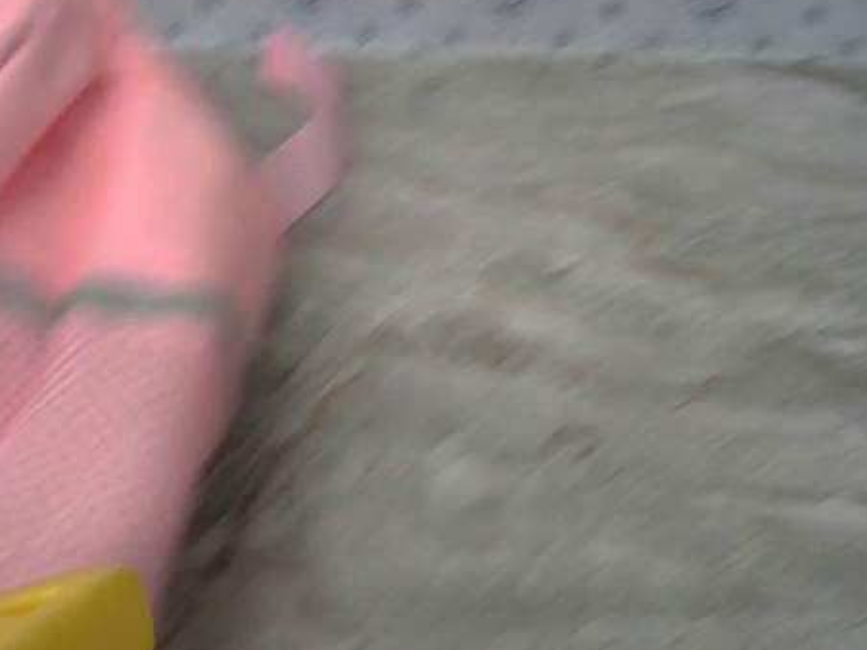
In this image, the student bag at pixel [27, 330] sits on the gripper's left.
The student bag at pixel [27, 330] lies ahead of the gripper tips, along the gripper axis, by 7.2 centimetres.
